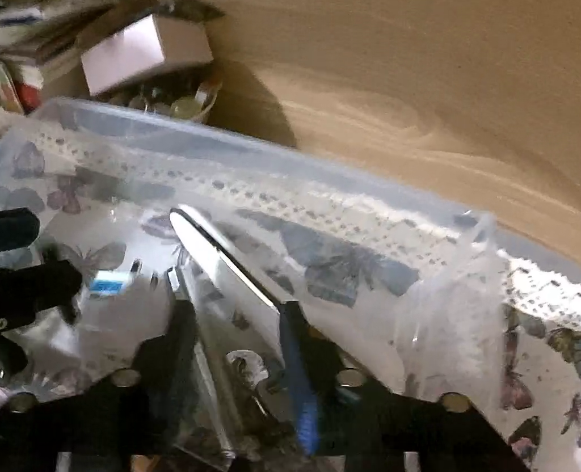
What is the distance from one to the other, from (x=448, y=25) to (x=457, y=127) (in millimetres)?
78

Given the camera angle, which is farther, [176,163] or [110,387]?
[176,163]

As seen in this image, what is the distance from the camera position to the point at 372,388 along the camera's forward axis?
0.269 feet

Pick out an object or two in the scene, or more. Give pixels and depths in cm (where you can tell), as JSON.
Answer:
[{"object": "clear plastic box", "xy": [187, 135]}, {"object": "shiny blade", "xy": [210, 248], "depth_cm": 16.5}, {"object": "blue label", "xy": [108, 288]}, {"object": "small white carton", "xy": [142, 50], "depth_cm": 18.3}]

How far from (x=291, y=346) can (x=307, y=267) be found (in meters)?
0.10

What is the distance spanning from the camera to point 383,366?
0.540ft

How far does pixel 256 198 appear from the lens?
0.23 meters

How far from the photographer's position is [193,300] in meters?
0.18

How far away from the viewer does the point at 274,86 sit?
0.26m

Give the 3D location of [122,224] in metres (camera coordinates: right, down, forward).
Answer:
(-0.107, -0.007, 0.205)

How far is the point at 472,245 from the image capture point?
15.1cm

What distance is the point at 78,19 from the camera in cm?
17.4

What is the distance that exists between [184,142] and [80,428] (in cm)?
14.5

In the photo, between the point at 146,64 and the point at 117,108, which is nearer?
the point at 117,108

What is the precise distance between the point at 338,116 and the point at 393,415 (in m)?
0.23

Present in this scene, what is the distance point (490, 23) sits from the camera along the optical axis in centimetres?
16.9

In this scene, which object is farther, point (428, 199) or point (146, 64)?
point (146, 64)

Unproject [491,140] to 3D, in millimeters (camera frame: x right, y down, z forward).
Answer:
(156, -69, 229)
